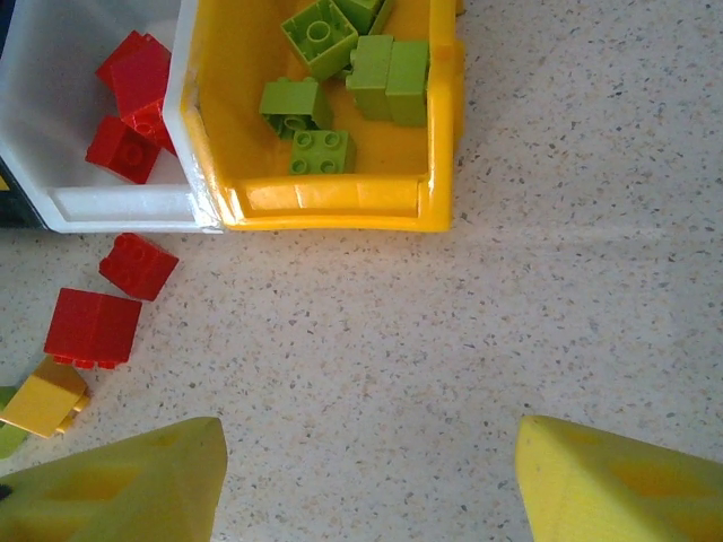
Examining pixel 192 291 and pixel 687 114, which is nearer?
pixel 687 114

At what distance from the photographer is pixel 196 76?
199mm

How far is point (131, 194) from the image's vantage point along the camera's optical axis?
241 mm

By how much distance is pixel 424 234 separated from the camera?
0.789 feet

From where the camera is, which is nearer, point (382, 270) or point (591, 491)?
point (591, 491)

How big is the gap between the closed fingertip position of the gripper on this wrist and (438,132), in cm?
13.0

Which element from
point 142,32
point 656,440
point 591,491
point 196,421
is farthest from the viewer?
point 142,32

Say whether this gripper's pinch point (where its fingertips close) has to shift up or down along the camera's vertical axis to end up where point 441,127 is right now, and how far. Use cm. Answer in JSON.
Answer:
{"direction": "up", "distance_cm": 9.5}

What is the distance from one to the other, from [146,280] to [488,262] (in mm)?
196

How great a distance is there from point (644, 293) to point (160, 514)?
0.715 feet

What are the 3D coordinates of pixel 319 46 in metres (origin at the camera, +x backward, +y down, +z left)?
(-0.239, -0.124, 0.024)

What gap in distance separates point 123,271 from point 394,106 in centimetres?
18.3

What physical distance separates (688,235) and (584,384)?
0.087 m

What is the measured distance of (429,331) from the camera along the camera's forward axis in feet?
0.751

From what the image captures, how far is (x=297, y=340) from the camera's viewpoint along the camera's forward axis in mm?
246

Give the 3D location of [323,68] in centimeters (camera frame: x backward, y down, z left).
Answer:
(-24.3, -11.4, 2.2)

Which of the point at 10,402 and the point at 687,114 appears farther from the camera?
the point at 10,402

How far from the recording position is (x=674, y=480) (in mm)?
67

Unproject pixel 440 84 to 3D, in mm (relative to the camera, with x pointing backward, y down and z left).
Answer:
(-172, -75, -30)

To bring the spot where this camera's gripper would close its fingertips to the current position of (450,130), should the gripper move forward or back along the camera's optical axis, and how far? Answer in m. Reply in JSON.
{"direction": "forward", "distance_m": 0.086}

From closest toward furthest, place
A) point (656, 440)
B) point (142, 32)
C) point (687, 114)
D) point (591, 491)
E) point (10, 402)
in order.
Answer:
1. point (591, 491)
2. point (656, 440)
3. point (687, 114)
4. point (10, 402)
5. point (142, 32)

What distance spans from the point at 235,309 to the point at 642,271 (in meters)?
0.215

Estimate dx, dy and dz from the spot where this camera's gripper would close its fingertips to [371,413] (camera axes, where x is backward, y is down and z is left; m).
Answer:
(-0.135, 0.037, -0.003)

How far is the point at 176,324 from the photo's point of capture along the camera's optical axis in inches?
10.53

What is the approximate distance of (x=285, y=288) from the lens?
25.4 centimetres

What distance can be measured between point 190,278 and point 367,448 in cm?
14.7

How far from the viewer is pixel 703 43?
224mm
